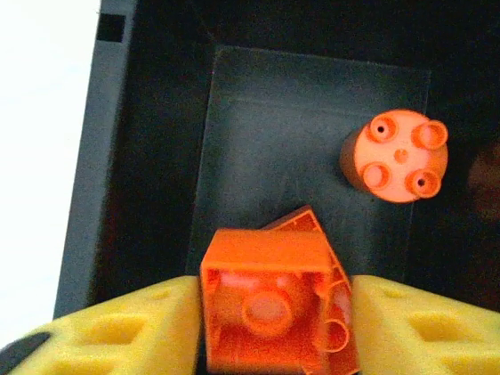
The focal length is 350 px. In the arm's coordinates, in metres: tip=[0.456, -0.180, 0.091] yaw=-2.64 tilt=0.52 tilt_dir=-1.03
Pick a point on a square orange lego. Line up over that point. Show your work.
Square orange lego: pixel (269, 299)
Going straight down, the gripper lands at: (275, 294)
Gap right in the picture ≈ -0.002 m
Gap up in the picture ≈ 0.001 m
Picture right, in the arm's axes = (cos(yaw), sin(yaw)) = (cos(-2.64), sin(-2.64)) = (-0.877, -0.481)
Picture up, in the arm's axes = (-sin(yaw), cos(yaw)) = (0.481, -0.877)
Move = gap right × picture right + gap up × picture up = -0.002 × (-0.877, -0.481) + 0.001 × (0.481, -0.877) = (0.002, 0.000) m
New position = tip + move = (0.456, -0.180) + (0.002, 0.000) = (0.458, -0.180) m
Distance to move = √(0.002² + 0.000²) = 0.002 m
Lined up already (within 0.02 m)? 0.002 < 0.02, so yes
